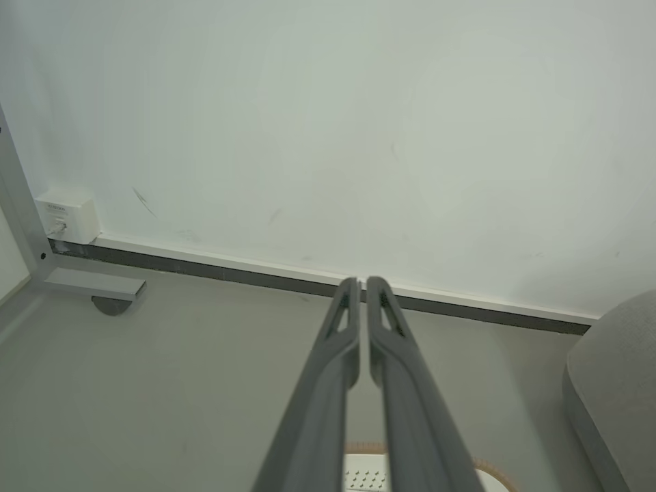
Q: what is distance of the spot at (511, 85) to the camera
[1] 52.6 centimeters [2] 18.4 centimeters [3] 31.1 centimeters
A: [1] 52.6 centimeters
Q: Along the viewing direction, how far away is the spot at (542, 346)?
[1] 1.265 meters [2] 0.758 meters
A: [2] 0.758 meters
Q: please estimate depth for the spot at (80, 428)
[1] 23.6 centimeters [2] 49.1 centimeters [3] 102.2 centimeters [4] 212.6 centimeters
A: [2] 49.1 centimeters
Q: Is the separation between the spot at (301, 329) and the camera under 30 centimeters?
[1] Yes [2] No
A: [2] No
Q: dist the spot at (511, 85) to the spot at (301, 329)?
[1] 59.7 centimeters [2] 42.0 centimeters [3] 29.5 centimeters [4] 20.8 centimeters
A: [1] 59.7 centimeters
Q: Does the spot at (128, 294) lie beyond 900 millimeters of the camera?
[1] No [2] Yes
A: [1] No
